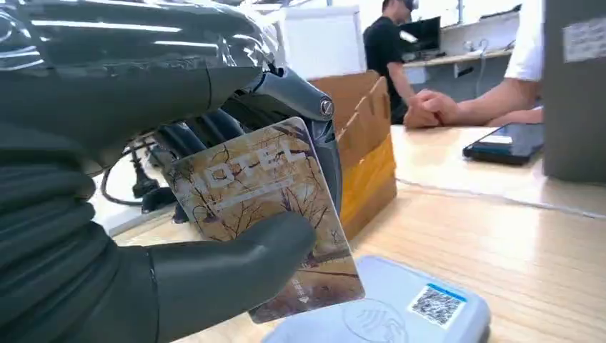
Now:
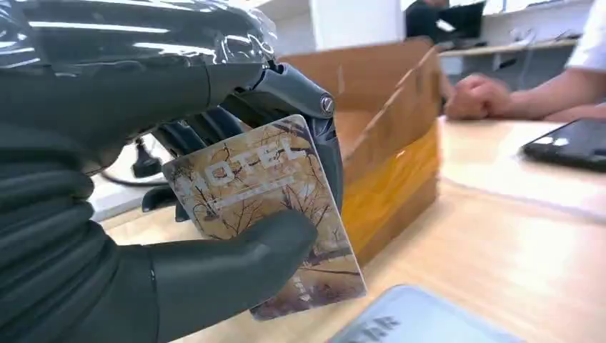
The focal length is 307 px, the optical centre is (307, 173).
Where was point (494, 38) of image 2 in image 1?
[452, 49]
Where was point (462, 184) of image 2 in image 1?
[418, 182]
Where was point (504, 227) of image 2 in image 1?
[448, 213]
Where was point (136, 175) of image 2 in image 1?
[136, 195]
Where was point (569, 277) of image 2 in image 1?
[489, 244]
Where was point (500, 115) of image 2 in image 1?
[450, 123]
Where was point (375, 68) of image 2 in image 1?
[339, 93]
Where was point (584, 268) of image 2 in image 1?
[500, 236]
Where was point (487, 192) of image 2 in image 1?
[436, 188]
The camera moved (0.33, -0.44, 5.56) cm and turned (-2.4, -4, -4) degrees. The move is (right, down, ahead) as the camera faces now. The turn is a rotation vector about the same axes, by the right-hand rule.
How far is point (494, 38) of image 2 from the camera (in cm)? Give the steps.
Same point in image 1: (452, 49)
Lens distortion: small
Without the rotation = (452, 49) rotated by (2.4, 4, 4) degrees = (491, 41)
Shift in x = 491 - 494 = -3 px, too small to triangulate
Depth by eye: about 237.5 cm
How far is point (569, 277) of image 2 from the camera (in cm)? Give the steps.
Same point in image 1: (489, 244)
Lens distortion: small
Without the rotation = (489, 244) rotated by (2.4, 4, 4) degrees = (512, 247)
Shift in x = 512 - 569 = -57 px
Pixels from centre = 512 - 307 = 205 px
Depth = (focal length * move right - pixels from centre * move ahead) / shift = (307 * 0.33 - 205 * 5.56) / (-57) = (101.31 - 1139.8) / (-57) = -1038.49 / (-57) = 18.2 cm
